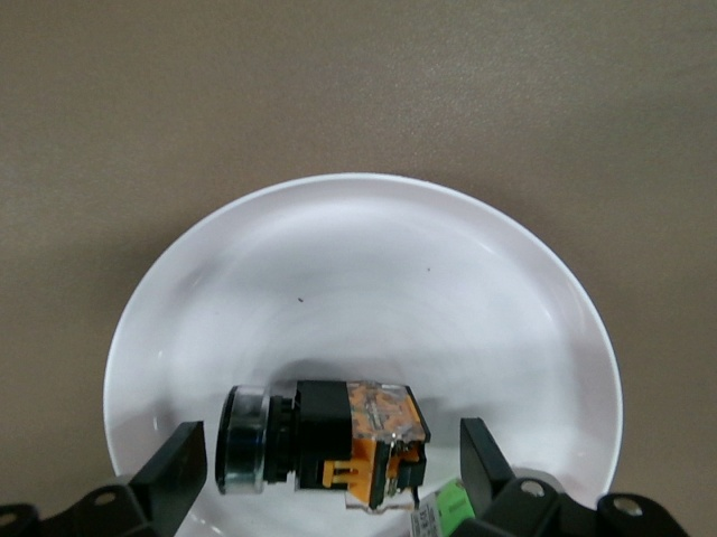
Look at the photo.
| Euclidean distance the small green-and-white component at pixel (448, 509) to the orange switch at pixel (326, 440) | 65 mm |
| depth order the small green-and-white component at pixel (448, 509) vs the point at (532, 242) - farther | The small green-and-white component at pixel (448, 509) |
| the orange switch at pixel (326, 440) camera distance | 139 mm |
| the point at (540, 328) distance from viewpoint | 157 mm |
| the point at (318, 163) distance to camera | 153 mm |
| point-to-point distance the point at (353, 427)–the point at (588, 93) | 136 mm |
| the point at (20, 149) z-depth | 156 mm |
